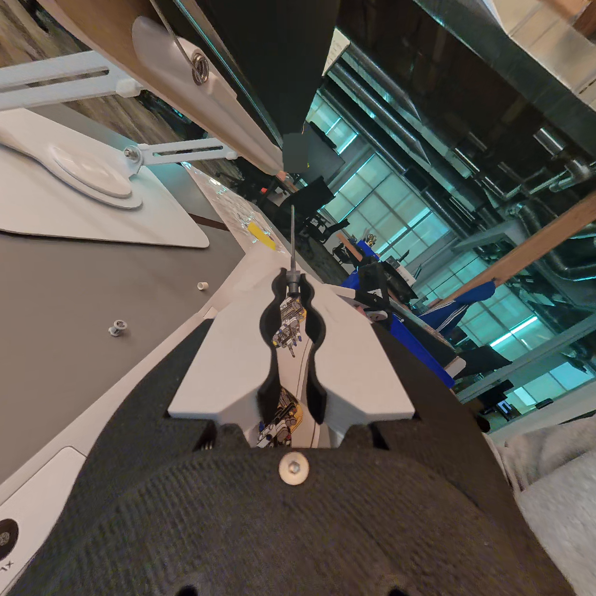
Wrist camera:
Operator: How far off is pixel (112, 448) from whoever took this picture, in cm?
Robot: Maybe 5.7 centimeters.
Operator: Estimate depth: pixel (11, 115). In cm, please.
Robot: Approximately 20.9 centimeters.
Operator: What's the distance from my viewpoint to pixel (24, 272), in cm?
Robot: Approximately 14.0 centimeters.
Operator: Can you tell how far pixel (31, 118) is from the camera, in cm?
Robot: I'd say 22.7 centimeters.
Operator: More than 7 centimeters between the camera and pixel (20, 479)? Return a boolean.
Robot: True
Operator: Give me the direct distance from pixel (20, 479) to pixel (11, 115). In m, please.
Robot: Roughly 0.285 meters.
